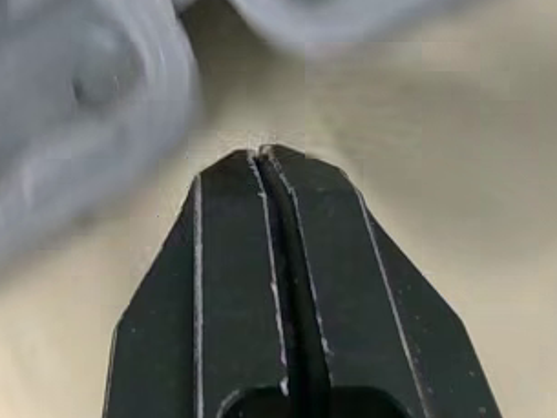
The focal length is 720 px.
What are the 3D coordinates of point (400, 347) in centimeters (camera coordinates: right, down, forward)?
(1.0, 1.2, 6.4)

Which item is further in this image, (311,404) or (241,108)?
(241,108)

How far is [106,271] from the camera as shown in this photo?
0.117m

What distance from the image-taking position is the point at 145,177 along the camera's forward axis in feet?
0.336

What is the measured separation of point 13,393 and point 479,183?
82 mm

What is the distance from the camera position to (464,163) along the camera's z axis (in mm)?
113

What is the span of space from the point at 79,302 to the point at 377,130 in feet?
0.183

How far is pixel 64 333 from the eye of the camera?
4.62 inches

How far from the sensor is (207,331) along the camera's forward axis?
0.204 feet

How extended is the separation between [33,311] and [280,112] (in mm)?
52

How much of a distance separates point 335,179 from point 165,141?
0.028m

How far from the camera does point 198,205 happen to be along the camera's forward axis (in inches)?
3.03

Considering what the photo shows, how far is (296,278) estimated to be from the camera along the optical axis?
0.069 metres

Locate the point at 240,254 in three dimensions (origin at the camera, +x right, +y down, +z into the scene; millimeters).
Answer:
(-4, 4, 69)

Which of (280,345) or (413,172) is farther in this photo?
(413,172)

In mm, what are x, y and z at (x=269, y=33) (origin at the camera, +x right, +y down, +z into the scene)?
(-1, -26, 104)

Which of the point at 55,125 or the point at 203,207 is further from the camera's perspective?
the point at 55,125

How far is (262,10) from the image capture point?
104 mm

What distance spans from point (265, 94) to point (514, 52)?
0.039 meters

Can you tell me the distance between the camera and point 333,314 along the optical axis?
0.212 ft

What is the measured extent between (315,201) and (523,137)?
0.163 ft
